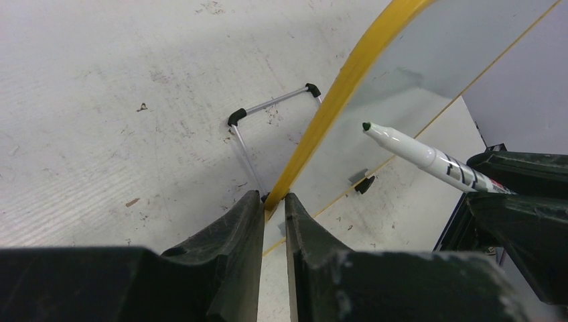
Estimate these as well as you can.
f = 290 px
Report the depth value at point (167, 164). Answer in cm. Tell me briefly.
It's about 28.7 centimetres away.

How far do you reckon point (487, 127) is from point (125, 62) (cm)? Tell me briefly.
84.0 centimetres or so.

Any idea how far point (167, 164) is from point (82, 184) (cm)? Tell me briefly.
They're about 7.3 centimetres apart.

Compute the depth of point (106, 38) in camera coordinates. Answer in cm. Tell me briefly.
Depth: 27.8 centimetres.

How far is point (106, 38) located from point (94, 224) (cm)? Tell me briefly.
Looks like 17.6 centimetres.

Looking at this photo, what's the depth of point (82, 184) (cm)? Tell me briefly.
The camera is 24.5 centimetres from point (82, 184).

